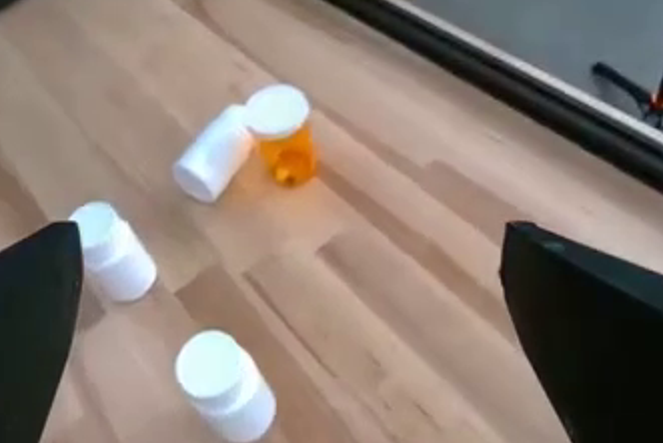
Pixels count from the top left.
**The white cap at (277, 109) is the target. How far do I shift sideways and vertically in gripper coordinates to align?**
0.6 in right / 3.4 in down.

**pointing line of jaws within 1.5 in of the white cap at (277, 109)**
Nope.

